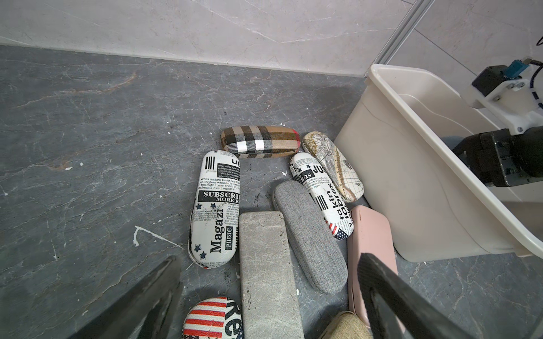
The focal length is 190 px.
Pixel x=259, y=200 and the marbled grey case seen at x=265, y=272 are 112 mm apart.
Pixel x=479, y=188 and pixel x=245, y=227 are 286 mm apart.
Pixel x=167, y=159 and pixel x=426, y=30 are 828 mm apart.
